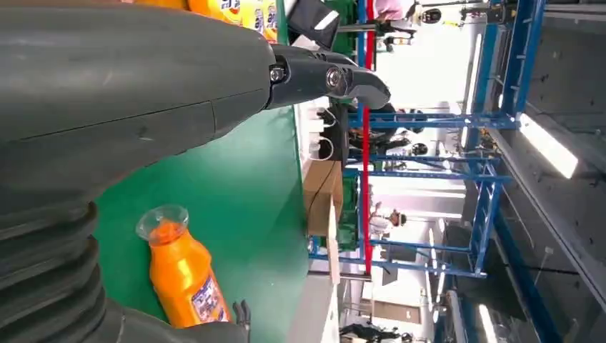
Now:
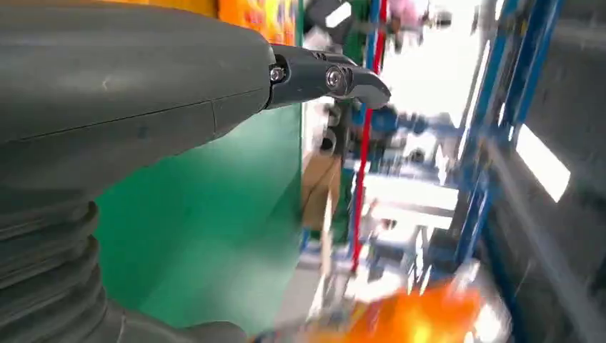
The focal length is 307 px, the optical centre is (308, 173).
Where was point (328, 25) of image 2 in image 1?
[316, 27]
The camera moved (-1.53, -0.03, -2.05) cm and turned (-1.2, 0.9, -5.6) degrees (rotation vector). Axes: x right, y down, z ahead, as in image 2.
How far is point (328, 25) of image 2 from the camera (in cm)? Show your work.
In image 1: (316, 27)
Lens distortion: small
With the camera's turn undone = (316, 27) rotated by (1.2, -0.9, 5.6) degrees = (326, 20)
Shift in y = 20 - 25 = -5 px, too small to triangulate
Estimated depth: about 94.0 cm
